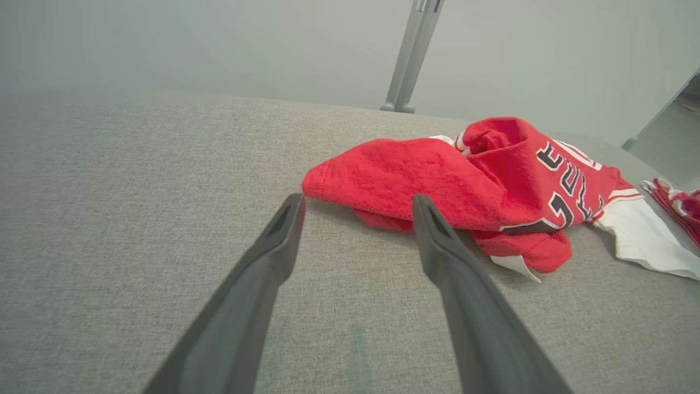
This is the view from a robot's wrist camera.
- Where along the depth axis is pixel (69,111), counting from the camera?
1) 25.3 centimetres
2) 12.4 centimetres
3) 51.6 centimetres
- 1
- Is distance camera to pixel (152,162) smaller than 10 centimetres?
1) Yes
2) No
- 2
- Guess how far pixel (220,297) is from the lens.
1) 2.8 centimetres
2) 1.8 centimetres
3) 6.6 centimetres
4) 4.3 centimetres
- 3
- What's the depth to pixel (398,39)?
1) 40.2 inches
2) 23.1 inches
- 2
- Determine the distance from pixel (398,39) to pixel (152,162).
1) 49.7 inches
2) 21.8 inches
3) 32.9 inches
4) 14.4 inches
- 2
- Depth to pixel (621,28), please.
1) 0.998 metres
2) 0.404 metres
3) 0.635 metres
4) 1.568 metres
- 3
